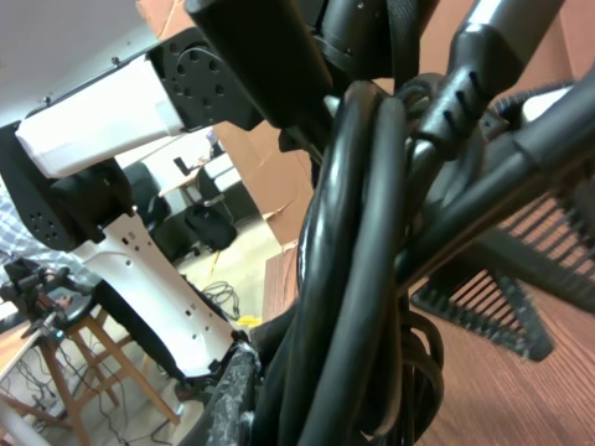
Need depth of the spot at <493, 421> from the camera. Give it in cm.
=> 42.4cm
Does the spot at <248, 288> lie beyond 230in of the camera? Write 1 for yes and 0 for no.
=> 0
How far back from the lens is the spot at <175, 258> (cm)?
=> 360.7cm
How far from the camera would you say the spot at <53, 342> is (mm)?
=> 1659mm
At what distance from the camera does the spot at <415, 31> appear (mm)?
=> 196mm
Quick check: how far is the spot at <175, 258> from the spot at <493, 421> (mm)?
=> 3442mm
